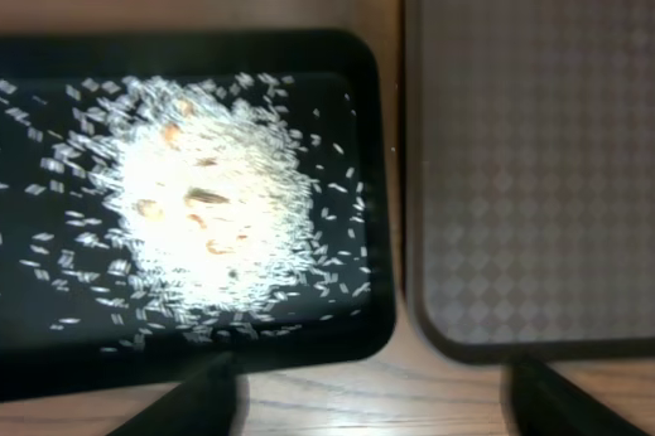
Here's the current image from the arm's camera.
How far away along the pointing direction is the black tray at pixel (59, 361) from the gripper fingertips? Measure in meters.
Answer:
Close to 0.110 meters.
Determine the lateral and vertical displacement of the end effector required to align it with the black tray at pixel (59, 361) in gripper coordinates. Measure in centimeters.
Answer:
Shift 18.4 centimeters left and 10.5 centimeters down.
